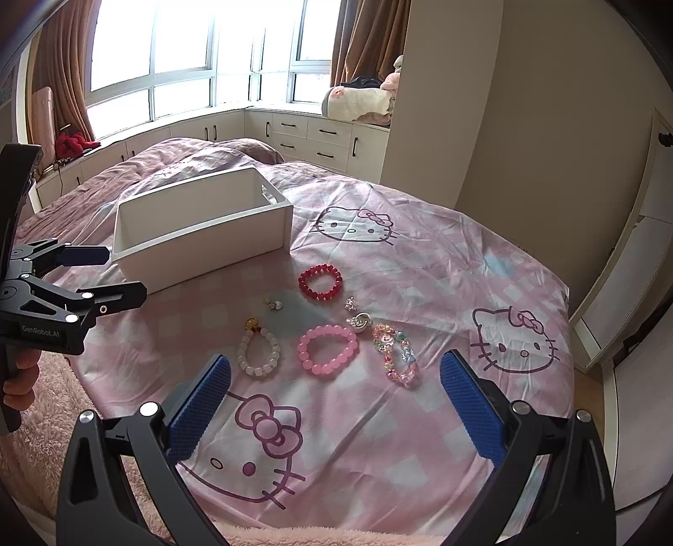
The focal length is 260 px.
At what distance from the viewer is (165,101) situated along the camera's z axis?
5.113 feet

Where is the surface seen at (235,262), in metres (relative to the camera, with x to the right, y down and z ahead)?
(-0.173, -0.029, 0.419)

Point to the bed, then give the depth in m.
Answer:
(420,261), 0.438 m

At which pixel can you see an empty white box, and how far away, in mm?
(202, 229), 320 mm

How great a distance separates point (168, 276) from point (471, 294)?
49.0 centimetres

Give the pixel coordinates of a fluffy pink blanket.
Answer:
[54, 403]

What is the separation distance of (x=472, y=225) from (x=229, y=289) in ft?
1.75

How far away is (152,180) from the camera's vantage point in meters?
0.53

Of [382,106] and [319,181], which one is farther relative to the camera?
[382,106]

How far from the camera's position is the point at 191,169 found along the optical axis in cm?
59.9

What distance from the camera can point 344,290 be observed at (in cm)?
39.0

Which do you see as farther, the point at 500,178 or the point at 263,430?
the point at 500,178

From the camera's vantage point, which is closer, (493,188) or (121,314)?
(121,314)

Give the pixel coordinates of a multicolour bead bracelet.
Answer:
[396, 354]

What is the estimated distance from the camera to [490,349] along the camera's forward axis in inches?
12.21

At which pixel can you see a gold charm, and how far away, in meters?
(252, 324), 0.328 meters

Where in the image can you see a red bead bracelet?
(320,282)

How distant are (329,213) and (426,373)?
37.6 centimetres

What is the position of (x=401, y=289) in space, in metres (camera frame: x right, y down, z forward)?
(0.099, 0.015, 0.385)

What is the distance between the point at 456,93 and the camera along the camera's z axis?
2.437ft

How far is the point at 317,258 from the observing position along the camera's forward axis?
0.44 meters

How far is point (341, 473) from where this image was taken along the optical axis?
19.9cm

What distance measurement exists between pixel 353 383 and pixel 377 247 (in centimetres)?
25.4
